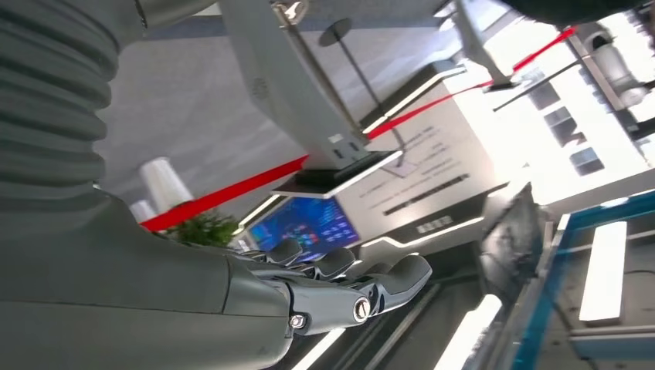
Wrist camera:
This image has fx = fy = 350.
Which of pixel (283, 82) and pixel (124, 193) is at the front, depth-wise? Return JSON.
=> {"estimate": "pixel (283, 82)"}
What distance is there between pixel (283, 82) and pixel (124, 193) (m)? Return JSON.
=> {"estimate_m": 2.30}
